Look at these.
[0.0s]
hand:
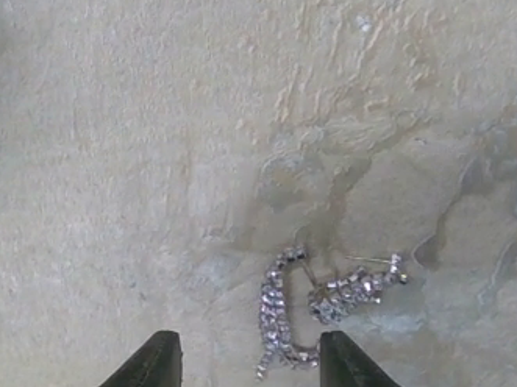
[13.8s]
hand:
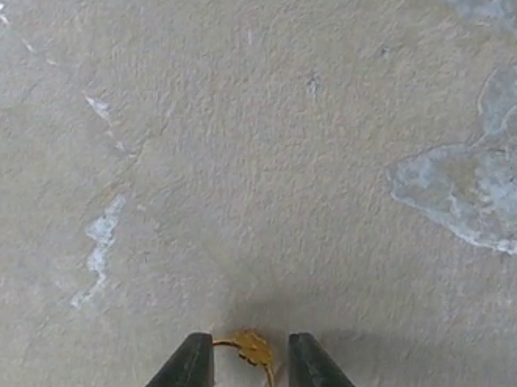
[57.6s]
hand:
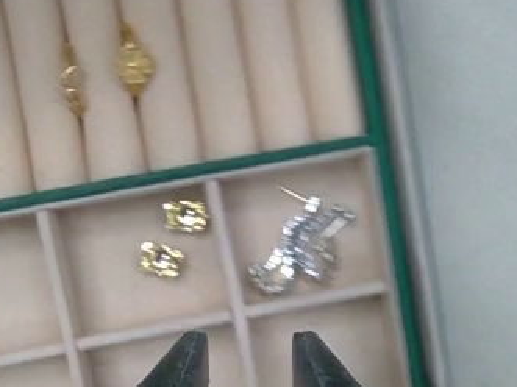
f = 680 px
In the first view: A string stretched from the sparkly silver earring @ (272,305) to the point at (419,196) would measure 1.9 in.
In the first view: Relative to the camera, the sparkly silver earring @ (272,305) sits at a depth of 7.0 in.
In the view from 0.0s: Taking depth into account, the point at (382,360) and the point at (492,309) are 1.2 in apart.
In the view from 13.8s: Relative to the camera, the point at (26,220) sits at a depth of 6.1 in.
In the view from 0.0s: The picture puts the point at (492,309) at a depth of 6.7 in.
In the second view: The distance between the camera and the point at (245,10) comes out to 5.5 in.
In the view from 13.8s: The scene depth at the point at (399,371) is 6.1 in.
